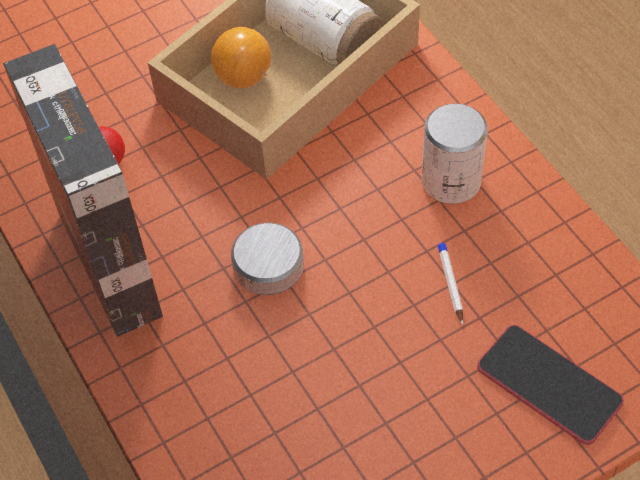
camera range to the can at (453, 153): 1.41 meters.
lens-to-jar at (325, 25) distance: 1.56 meters.
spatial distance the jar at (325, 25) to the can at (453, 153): 0.28 meters.
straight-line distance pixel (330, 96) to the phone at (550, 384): 0.46 meters.
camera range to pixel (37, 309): 2.35 meters.
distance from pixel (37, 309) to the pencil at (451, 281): 1.17 meters.
